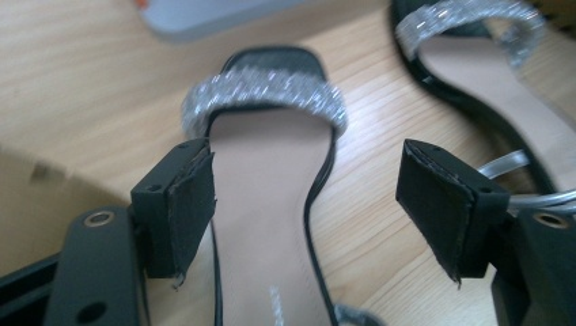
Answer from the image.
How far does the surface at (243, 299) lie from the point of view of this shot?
125mm

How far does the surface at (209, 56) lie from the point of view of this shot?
220mm

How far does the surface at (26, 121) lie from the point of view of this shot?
183mm

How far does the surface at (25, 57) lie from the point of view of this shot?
199mm

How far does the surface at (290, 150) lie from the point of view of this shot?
184mm

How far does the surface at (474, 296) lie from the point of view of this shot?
180mm

